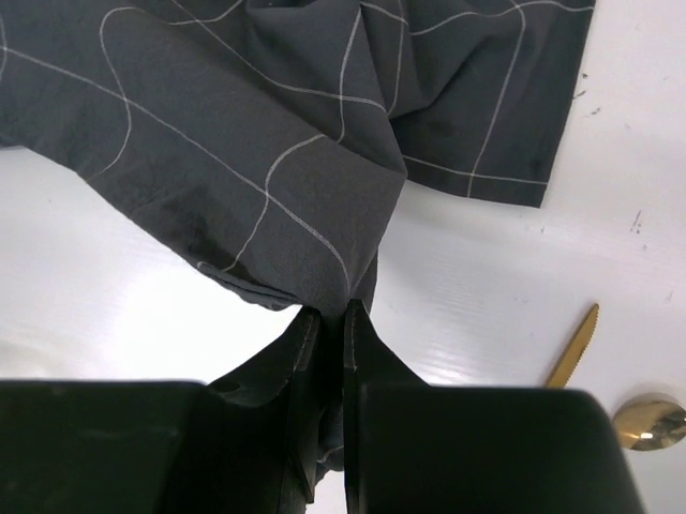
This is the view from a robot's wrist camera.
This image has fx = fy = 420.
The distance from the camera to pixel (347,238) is 15.4 cm.
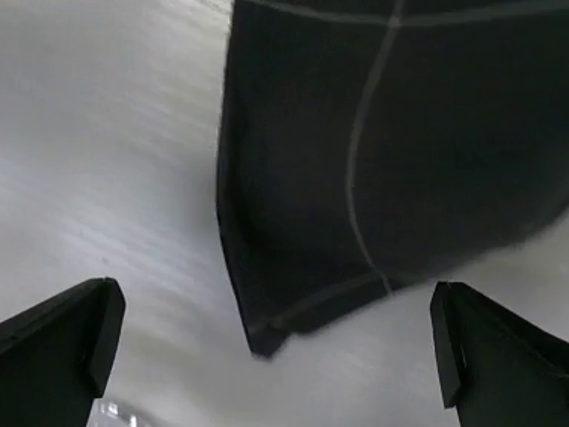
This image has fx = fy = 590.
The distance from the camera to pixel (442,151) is 19.0 cm.
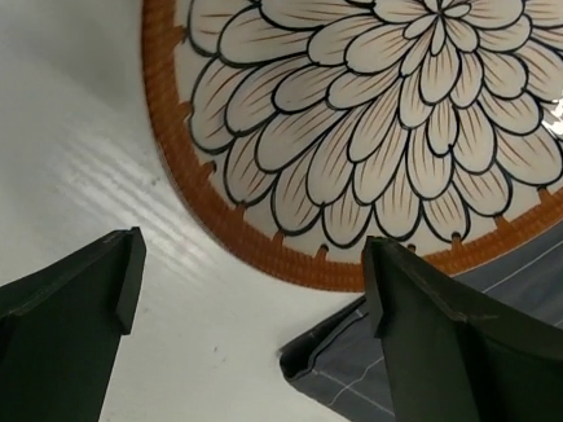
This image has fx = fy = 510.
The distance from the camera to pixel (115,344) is 14.0 cm.
